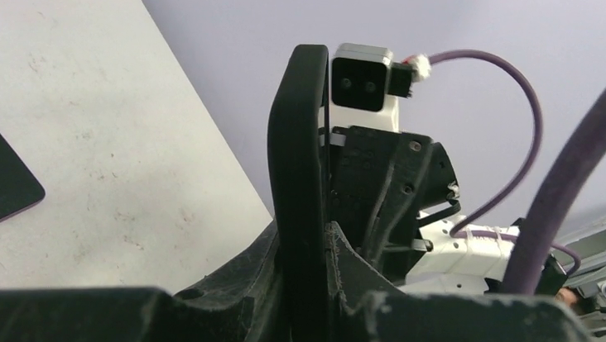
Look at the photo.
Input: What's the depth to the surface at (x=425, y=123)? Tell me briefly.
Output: Measured from the camera, the surface at (x=425, y=123) is 29.4 inches away.
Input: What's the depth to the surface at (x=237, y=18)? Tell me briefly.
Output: Measured from the camera, the surface at (x=237, y=18) is 29.4 inches away.
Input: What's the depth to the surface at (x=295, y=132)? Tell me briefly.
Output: Measured from the camera, the surface at (x=295, y=132) is 3.2 inches away.
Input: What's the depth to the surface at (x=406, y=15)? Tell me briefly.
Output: Measured from the camera, the surface at (x=406, y=15) is 27.2 inches away.
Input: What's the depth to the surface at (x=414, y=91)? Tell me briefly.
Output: Measured from the camera, the surface at (x=414, y=91) is 28.7 inches away.
